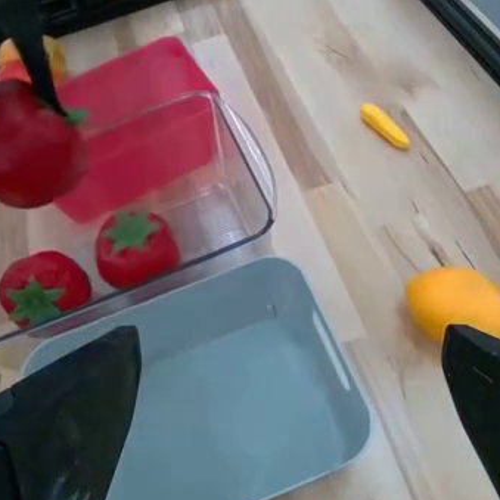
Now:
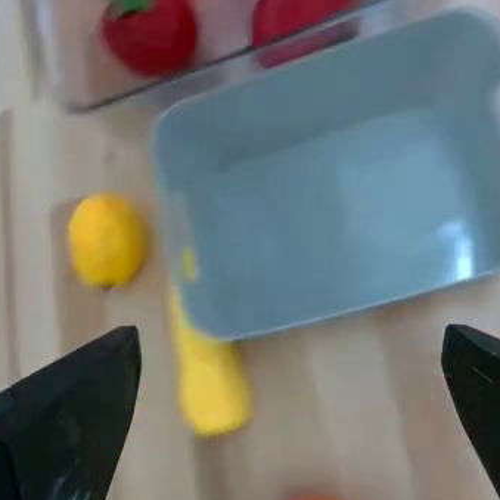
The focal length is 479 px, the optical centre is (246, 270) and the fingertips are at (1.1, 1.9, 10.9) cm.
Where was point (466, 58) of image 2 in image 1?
[290, 288]
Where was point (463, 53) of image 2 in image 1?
[287, 285]
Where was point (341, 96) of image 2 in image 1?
[198, 321]
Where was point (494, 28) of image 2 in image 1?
[300, 271]
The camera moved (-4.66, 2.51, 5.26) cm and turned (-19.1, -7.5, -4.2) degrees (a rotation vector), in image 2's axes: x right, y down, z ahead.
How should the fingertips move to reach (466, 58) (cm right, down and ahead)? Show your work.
Match in image 1: (290, 288)
Lens distortion: small
Without the rotation = (290, 288) rotated by (19.1, 7.5, 4.2) degrees = (363, 128)
Parallax in x = 363 - 466 = -103 px
Pixels from centre = 363 - 246 = 117 px
Depth = (focal length * move right - pixels from centre * move ahead) / parallax = (479 * (-4.66) - 117 * 5.26) / (-103) = (-2232.14 - 615.42) / (-103) = -2847.56 / (-103) = 27.6 cm
Right of the camera ~ 12.8 cm
Down from the camera ~ -12.4 cm
From the fingertips = (right, down, depth) - fingertips = (12.8, -12.4, 27.6) - (1.1, 1.9, 10.9) = (11.7, -14.3, 16.7) cm
Is that point where the fingertips would close? no
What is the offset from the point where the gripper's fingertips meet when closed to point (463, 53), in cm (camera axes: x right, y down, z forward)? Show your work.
Match in image 1: (287, 285)
Lens distortion: small
Without the rotation = (287, 285) rotated by (19.1, 7.5, 4.2) degrees = (360, 125)
Parallax in x = 360 - 463 = -103 px
Pixels from centre = 360 - 246 = 114 px
Depth = (focal length * move right - pixels from centre * move ahead) / parallax = (479 * (-4.66) - 114 * 5.26) / (-103) = (-2232.14 - 599.64) / (-103) = -2831.78 / (-103) = 27.5 cm
Right of the camera ~ 12.6 cm
Down from the camera ~ -12.6 cm
From the fingertips = (right, down, depth) - fingertips = (12.6, -12.6, 27.5) - (1.1, 1.9, 10.9) = (11.5, -14.5, 16.6) cm
Is that point where the fingertips would close? no
